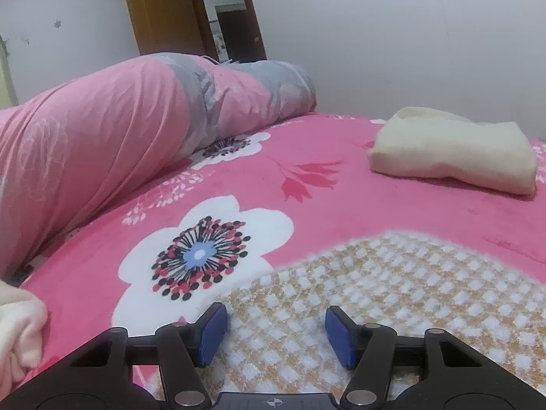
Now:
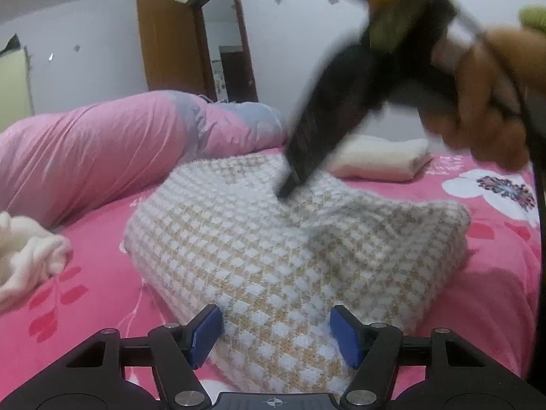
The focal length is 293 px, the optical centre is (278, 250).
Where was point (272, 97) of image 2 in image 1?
[283, 54]
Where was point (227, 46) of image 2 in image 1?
[224, 5]
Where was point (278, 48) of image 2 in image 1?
[287, 0]
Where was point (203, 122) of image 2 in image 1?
[212, 90]
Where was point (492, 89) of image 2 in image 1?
out of view
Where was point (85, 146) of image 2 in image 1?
[49, 149]
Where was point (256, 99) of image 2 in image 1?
[265, 57]
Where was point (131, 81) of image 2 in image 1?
[120, 50]
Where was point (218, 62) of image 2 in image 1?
[216, 22]
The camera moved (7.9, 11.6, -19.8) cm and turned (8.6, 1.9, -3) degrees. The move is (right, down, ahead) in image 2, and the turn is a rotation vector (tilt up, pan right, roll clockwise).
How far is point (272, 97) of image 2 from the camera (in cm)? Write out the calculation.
Same point in image 1: (283, 54)
Lens distortion: too large to triangulate
Depth ≈ 186.9 cm
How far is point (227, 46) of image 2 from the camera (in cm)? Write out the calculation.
Same point in image 1: (224, 5)
Lens distortion: too large to triangulate
Depth ≈ 228.6 cm
